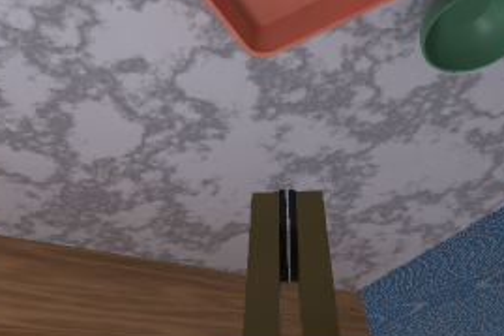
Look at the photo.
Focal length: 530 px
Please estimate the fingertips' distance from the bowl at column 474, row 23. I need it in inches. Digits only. 17.5
